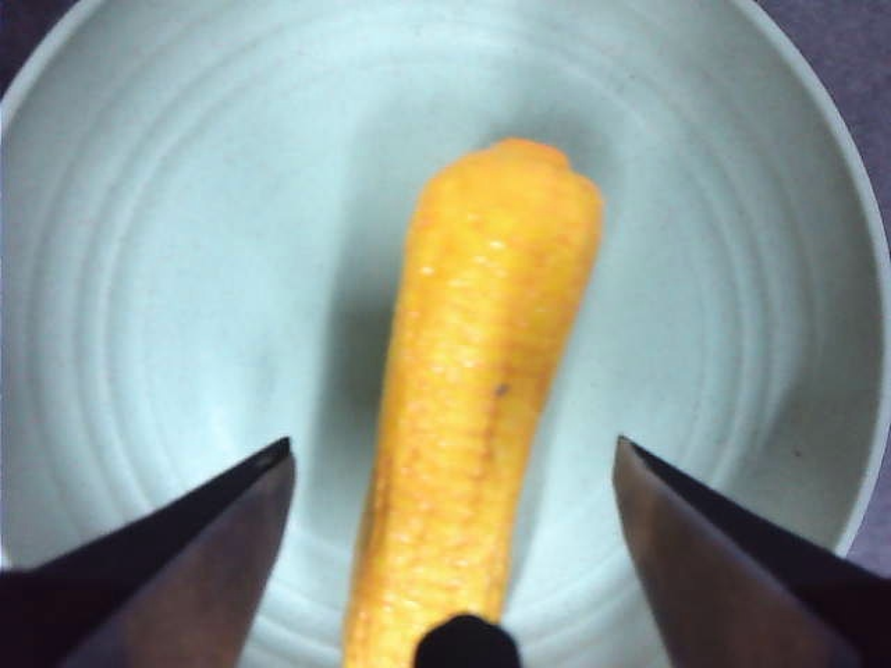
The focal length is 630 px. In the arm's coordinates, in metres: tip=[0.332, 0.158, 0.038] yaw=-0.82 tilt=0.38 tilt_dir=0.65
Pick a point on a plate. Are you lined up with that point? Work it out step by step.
Plate: pixel (217, 160)
Spot straight below the gripper: (456, 453)
Gap right in the image ≈ -0.057 m
Gap up in the image ≈ 0.066 m
Image right, in the arm's axes = (cos(yaw), sin(yaw)) = (cos(-0.82), sin(-0.82)) = (0.682, -0.731)
Image up, in the arm's axes = (-sin(yaw), cos(yaw)) = (0.731, 0.682)
Move = gap right * image right + gap up * image up = -0.057 * (0.682, -0.731) + 0.066 * (0.731, 0.682) = (0.009, 0.087) m
Target = tip + move = (0.332, 0.158) + (0.009, 0.087) = (0.341, 0.245) m
Length of the move = sqrt(0.009^2 + 0.087^2) = 0.087 m
Lined up (within 0.02 m)? 0.087 >= 0.02, so no
